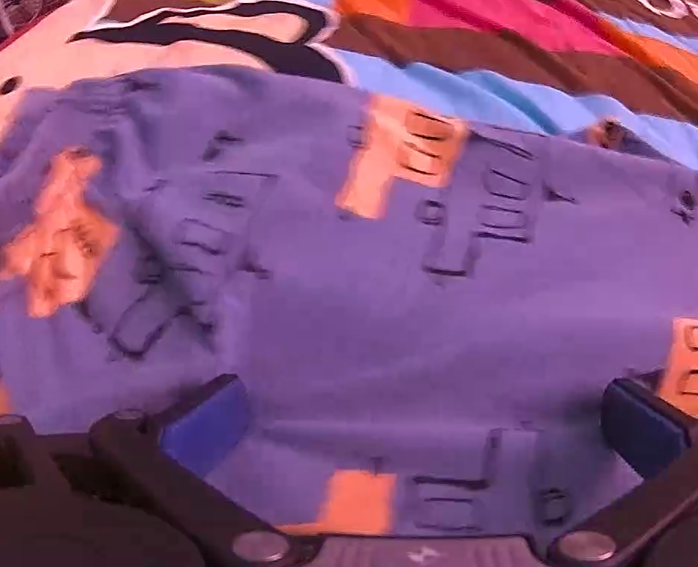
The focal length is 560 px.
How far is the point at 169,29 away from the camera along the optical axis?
29.6 centimetres

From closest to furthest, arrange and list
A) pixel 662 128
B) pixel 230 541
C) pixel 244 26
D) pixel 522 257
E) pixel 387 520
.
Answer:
1. pixel 230 541
2. pixel 387 520
3. pixel 522 257
4. pixel 662 128
5. pixel 244 26

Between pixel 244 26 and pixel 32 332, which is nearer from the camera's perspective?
pixel 32 332

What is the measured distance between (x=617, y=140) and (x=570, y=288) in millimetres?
94

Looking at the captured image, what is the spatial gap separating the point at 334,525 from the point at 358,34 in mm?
281

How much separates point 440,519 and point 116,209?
0.425ft

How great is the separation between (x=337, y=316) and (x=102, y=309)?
70mm

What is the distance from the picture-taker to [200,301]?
152mm

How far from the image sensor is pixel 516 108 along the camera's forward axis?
25.6 centimetres

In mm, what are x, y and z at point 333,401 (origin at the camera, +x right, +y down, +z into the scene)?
(-4, 30, 140)

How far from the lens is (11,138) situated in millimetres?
162

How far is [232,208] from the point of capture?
6.69 inches

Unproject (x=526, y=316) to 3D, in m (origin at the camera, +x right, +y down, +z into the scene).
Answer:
(0.053, 0.010, 0.161)

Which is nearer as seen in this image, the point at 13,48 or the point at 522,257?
the point at 522,257

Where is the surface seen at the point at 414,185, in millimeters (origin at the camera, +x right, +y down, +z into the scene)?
(23, -35, 197)

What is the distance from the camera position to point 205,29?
0.978 feet

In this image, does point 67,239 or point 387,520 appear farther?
point 67,239

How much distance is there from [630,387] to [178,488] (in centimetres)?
10.1

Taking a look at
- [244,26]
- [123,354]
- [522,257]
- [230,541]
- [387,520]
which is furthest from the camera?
[244,26]

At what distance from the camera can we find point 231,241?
0.537 ft

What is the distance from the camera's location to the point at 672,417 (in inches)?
3.73

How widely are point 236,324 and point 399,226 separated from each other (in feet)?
0.212

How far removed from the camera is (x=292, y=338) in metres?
0.153
